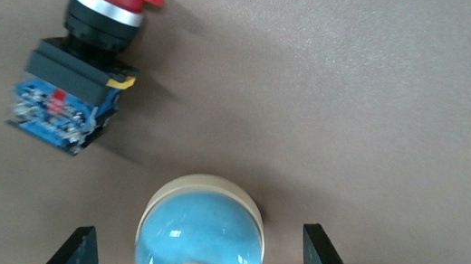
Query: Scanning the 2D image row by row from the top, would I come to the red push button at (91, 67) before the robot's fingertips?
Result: Yes
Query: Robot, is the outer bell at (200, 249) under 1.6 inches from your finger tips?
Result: Yes
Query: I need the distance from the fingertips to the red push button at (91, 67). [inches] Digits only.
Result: 3.5
